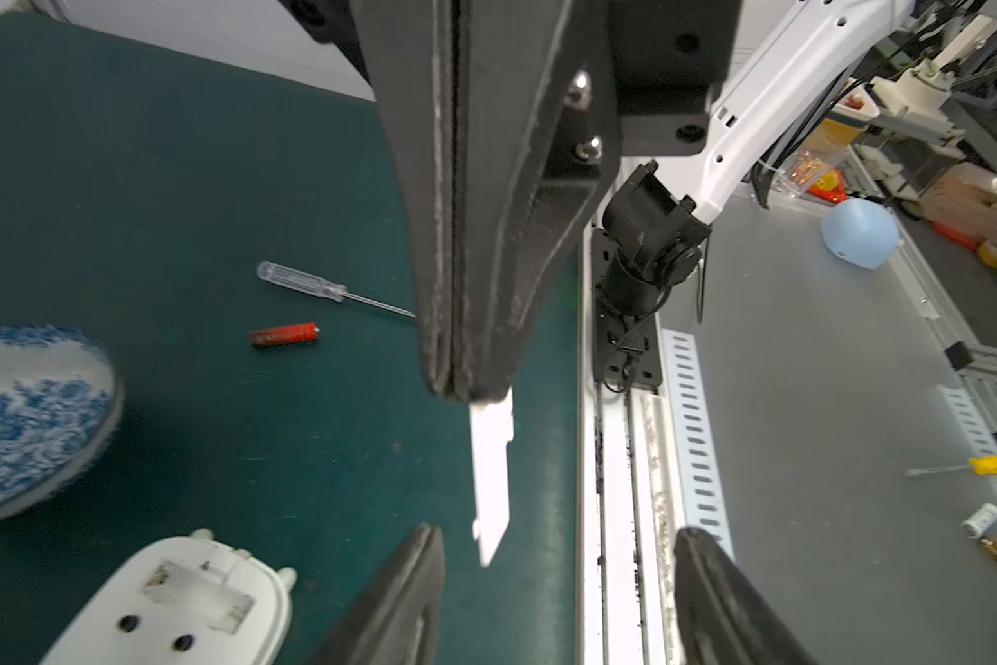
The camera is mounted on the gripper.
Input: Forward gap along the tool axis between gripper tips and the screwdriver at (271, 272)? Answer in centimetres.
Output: approx. 29.5 centimetres
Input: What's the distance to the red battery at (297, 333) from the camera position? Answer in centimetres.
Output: approx. 35.8 centimetres
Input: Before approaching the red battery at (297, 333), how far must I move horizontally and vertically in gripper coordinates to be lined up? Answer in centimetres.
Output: left: 21.7 centimetres, then down: 9.1 centimetres
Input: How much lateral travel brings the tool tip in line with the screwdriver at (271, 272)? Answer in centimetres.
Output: left: 25.7 centimetres
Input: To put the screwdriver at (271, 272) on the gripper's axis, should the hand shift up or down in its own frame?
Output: down
